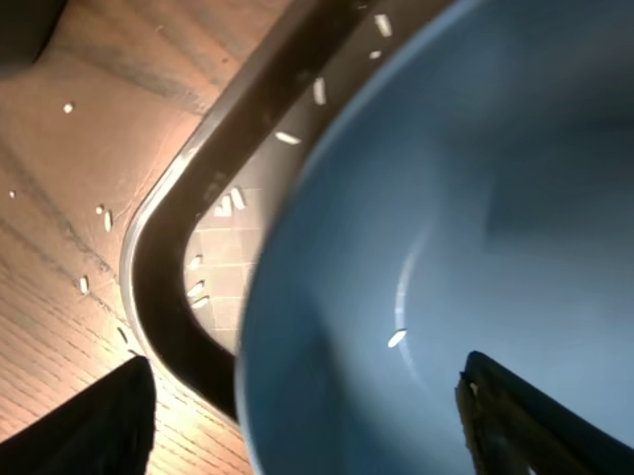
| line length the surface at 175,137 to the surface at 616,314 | 15 centimeters |
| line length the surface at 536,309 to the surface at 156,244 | 13 centimeters |
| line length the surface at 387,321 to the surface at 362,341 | 1 centimeter |
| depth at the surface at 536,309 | 14 centimeters |
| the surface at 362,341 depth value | 14 centimeters |
